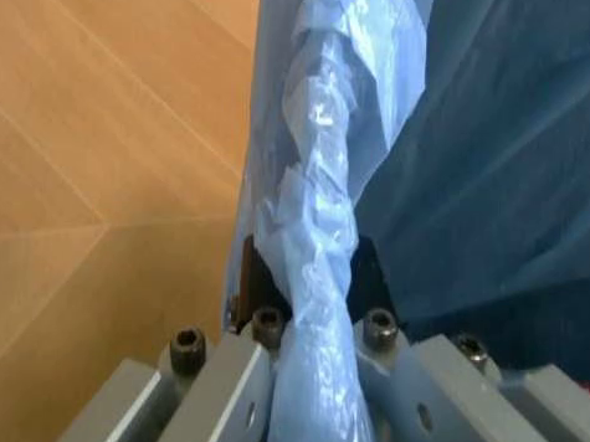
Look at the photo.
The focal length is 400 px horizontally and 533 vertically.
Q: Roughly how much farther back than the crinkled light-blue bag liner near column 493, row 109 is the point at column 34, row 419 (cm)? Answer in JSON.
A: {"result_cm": 18.5}
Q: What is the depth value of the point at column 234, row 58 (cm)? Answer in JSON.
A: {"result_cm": 57.1}
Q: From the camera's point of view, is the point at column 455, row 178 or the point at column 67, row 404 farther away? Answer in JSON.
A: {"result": "point at column 67, row 404"}
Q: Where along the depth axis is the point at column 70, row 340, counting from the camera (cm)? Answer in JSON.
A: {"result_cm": 40.3}
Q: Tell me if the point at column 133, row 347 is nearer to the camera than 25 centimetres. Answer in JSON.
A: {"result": false}
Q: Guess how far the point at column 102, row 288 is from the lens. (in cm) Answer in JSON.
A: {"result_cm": 42.7}
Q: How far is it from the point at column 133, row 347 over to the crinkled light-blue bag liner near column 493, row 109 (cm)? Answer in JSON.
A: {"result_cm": 36.9}
